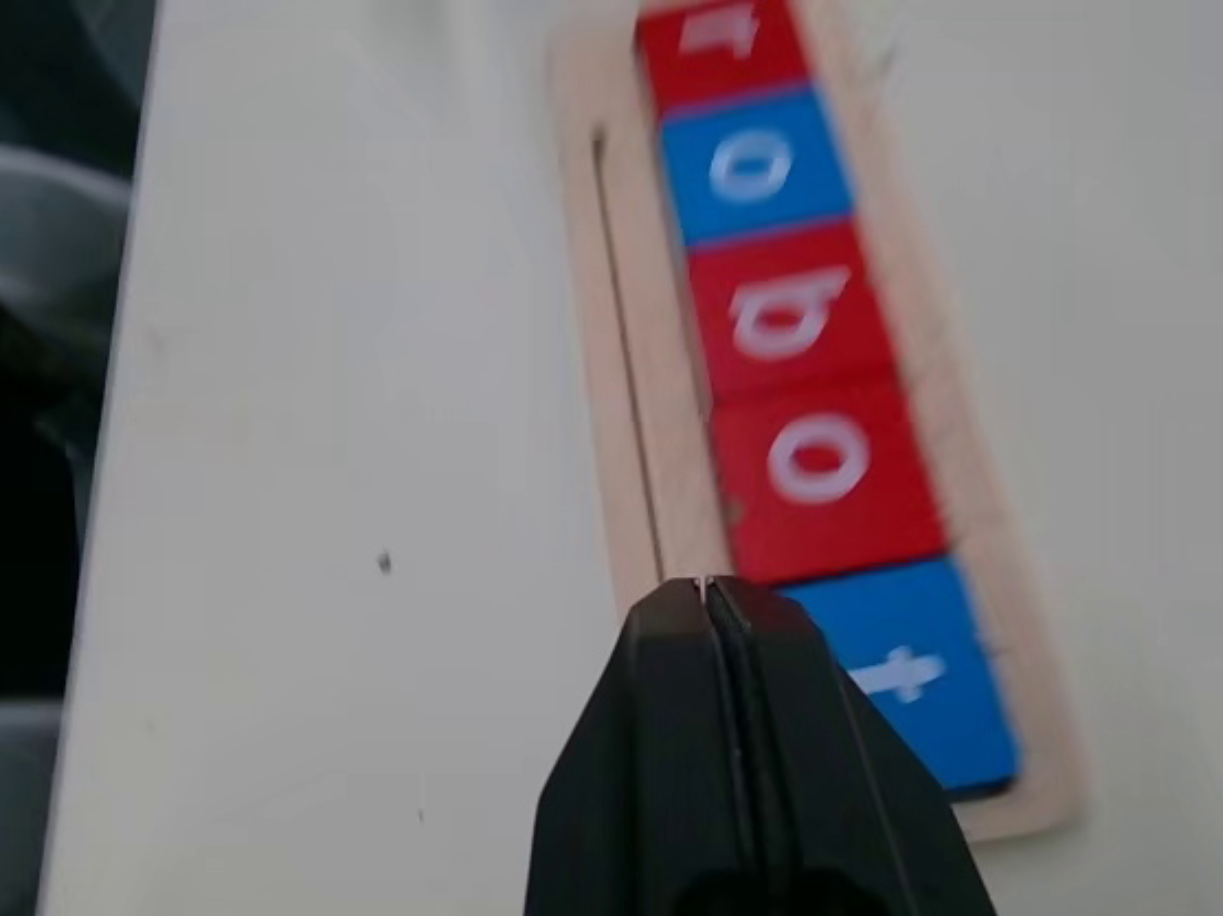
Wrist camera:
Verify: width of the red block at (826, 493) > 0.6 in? Yes
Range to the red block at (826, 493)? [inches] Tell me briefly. It's about 5.4 in away.
